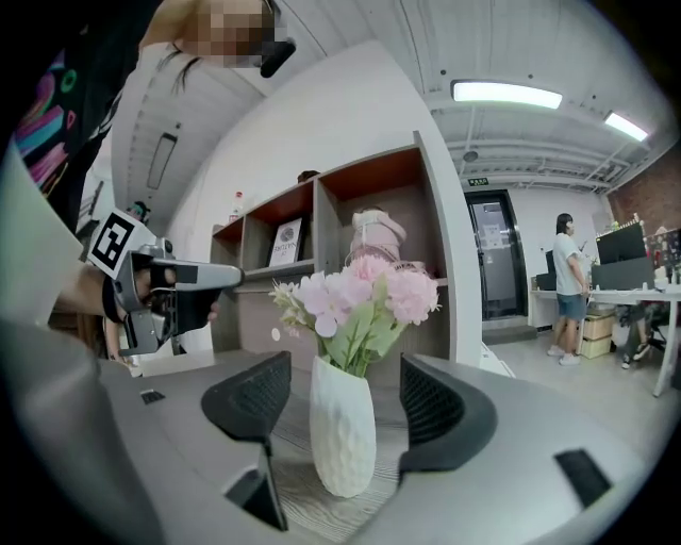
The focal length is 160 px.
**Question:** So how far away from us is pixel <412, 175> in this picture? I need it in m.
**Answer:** Approximately 0.376m

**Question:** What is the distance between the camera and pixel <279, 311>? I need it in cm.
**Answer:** Approximately 57.6cm

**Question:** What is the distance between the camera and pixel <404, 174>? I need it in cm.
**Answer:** Approximately 37.5cm

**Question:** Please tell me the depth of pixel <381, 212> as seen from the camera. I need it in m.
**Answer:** Approximately 0.340m

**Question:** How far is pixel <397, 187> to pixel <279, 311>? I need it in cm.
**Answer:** Approximately 58.6cm

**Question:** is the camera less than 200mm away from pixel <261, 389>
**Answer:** Yes

